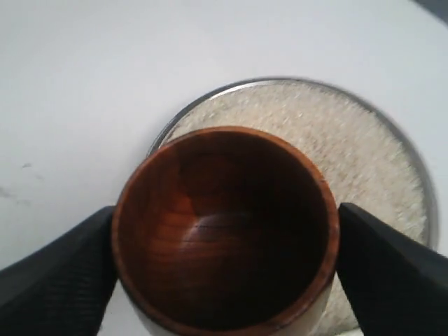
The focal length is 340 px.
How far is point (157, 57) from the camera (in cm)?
42.5
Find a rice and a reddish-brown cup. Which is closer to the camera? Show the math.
Rice: pixel (365, 164), depth ≈ 28.9 cm
Reddish-brown cup: pixel (226, 224), depth ≈ 15.5 cm
Depths: 15.5 < 28.9
Closer to the camera: reddish-brown cup
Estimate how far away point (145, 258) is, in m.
0.13
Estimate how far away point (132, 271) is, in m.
0.11
